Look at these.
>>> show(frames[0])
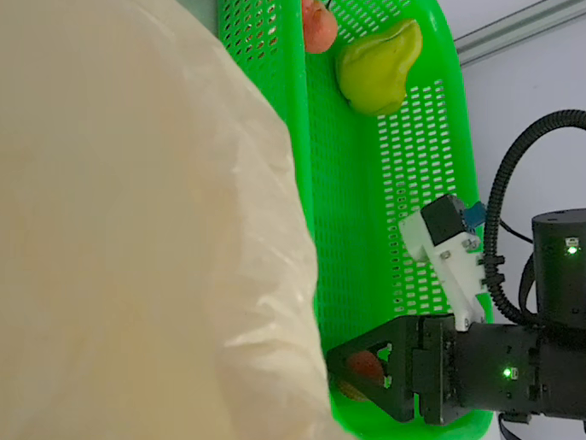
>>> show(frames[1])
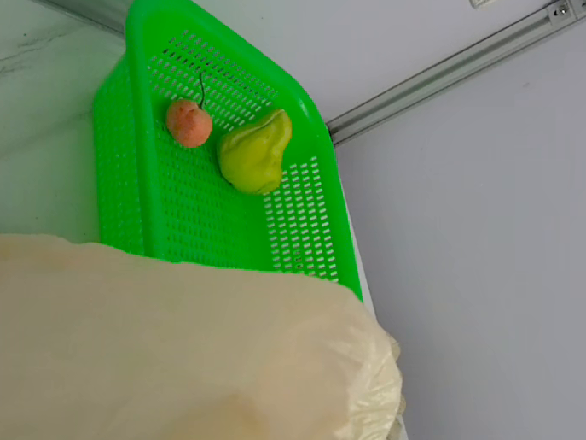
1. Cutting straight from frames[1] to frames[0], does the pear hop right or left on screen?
Right.
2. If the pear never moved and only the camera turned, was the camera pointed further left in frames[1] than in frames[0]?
No.
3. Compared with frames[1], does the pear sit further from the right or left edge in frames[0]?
Left.
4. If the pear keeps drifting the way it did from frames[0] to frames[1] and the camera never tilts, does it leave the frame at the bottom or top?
Bottom.
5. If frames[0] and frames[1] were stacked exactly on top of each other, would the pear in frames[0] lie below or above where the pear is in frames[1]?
Above.
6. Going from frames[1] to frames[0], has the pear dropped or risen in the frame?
Risen.
